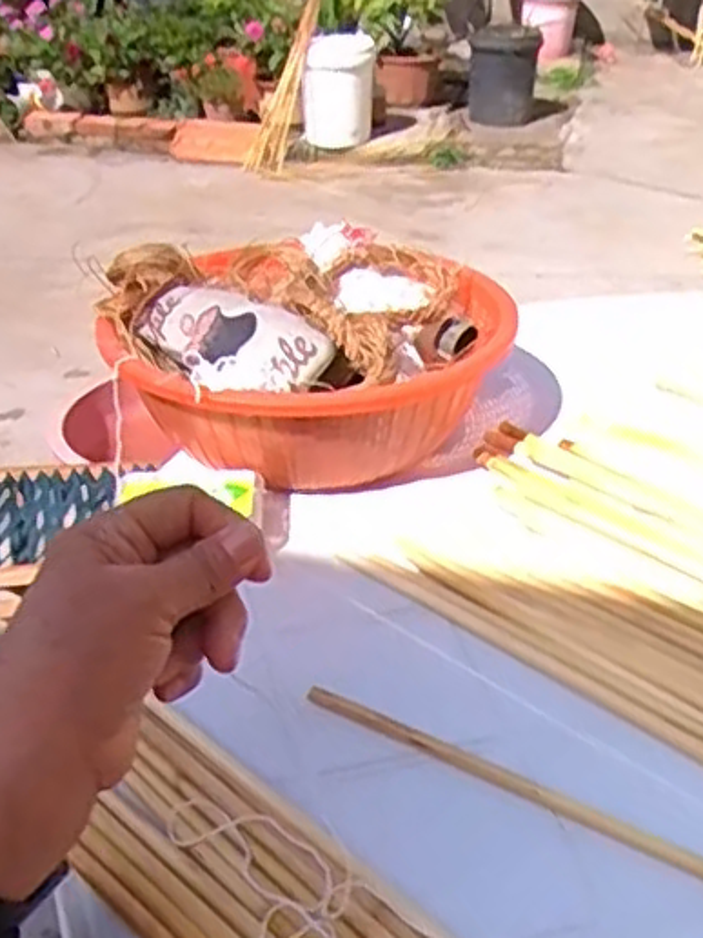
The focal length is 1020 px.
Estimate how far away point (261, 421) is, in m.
0.612
